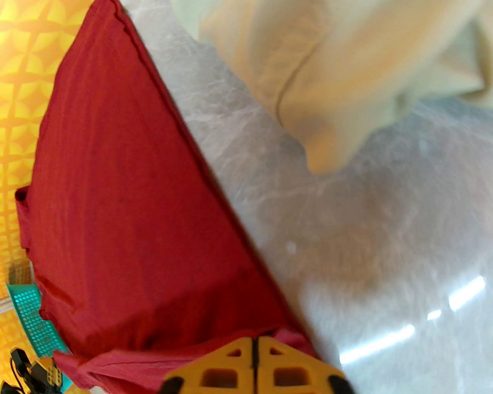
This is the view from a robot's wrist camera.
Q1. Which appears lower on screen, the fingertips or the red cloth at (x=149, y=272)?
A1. the fingertips

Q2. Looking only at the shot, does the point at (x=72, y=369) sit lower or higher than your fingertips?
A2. lower

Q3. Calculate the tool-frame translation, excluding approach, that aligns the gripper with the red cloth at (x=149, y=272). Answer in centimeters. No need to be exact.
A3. left: 6 cm / down: 2 cm

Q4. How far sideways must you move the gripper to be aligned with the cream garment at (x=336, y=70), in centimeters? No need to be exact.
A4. right: 2 cm

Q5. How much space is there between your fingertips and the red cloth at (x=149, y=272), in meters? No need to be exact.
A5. around 0.09 m

